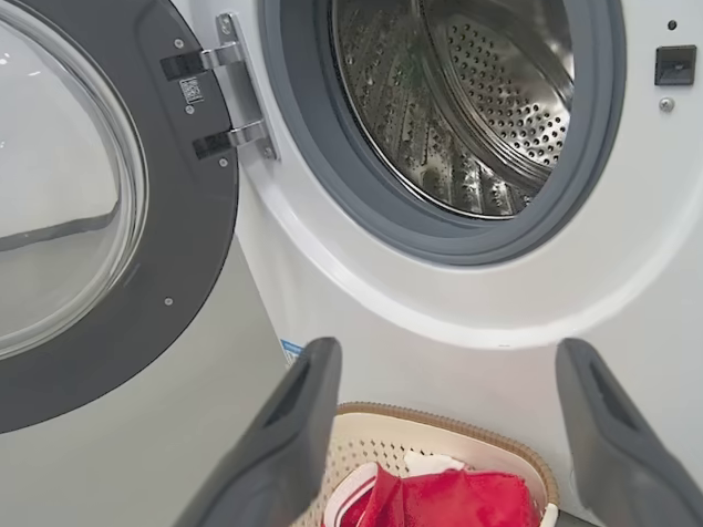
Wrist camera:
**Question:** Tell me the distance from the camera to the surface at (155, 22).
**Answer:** Approx. 46.6cm

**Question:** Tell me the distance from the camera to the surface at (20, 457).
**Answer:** Approx. 84.8cm

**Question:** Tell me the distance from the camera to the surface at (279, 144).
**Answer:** Approx. 54.0cm

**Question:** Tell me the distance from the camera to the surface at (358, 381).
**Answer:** Approx. 64.0cm

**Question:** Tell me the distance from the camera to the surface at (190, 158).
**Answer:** Approx. 51.1cm

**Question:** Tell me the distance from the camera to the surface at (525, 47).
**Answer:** Approx. 64.0cm

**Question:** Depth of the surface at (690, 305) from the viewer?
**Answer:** Approx. 31.7cm

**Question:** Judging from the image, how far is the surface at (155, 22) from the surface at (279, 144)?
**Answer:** Approx. 14.3cm

